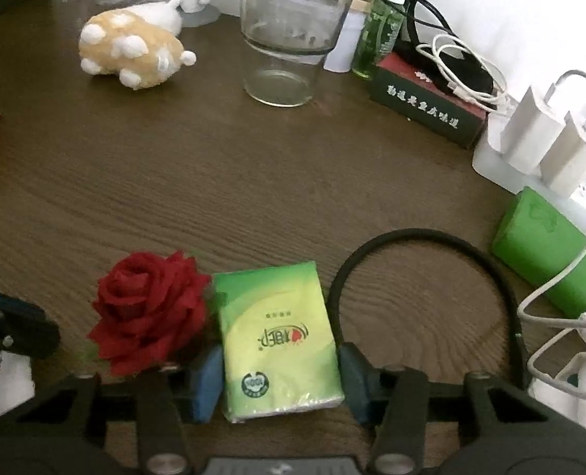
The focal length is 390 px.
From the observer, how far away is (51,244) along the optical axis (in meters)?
0.200

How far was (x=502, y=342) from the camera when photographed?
212mm

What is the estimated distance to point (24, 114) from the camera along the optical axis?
267mm

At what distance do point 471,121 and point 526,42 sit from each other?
0.138 m

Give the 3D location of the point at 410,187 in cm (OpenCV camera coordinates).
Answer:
(8.7, -3.8, 27.9)

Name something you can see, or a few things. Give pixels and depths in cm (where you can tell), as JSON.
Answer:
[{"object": "dark green box", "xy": [428, 106], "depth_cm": 32.2}, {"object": "brown wooden desk", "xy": [189, 174], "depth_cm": 25.0}, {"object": "green tissue pack", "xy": [278, 341], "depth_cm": 14.4}, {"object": "green bar", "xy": [559, 257], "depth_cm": 22.6}, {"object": "glass cup", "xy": [291, 38]}]

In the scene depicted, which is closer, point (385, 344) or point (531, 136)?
point (385, 344)

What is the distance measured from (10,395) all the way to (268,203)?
7.33 inches

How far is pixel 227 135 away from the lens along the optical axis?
0.918 feet

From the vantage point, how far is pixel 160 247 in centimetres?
21.3

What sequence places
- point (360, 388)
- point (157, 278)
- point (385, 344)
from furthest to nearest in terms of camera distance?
1. point (385, 344)
2. point (157, 278)
3. point (360, 388)

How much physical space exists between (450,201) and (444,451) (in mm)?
184

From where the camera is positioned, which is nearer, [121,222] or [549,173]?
[121,222]

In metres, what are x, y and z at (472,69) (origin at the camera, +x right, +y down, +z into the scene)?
(0.184, -0.175, 0.344)

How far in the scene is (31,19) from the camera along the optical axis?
39.7cm

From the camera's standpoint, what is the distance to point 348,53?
35.6 centimetres

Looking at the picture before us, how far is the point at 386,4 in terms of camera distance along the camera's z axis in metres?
0.309

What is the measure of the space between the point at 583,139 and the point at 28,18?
67.1cm
